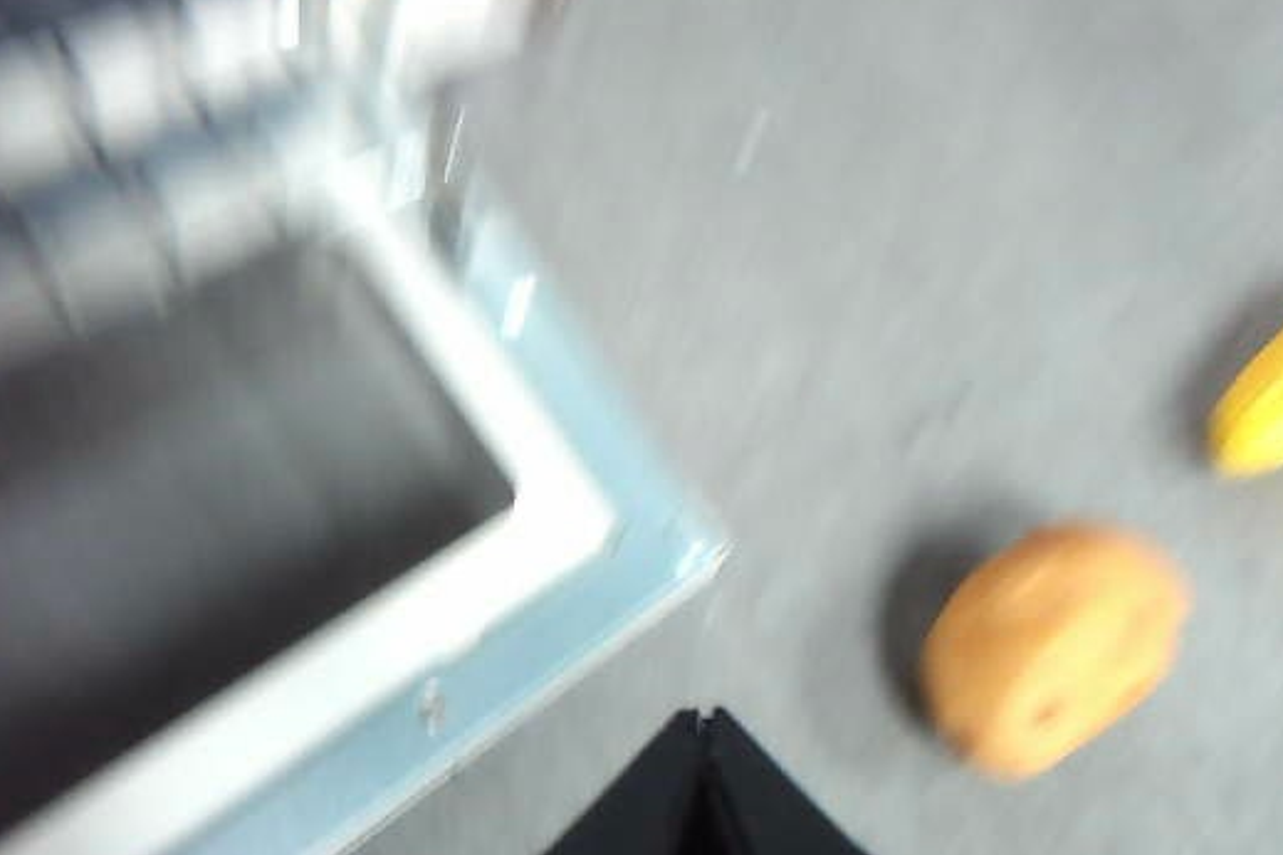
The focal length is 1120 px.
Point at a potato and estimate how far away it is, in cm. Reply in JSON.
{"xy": [1054, 641], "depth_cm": 33.4}
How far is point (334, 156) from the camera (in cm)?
31.2
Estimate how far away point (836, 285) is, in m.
0.407
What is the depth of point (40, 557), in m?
0.287
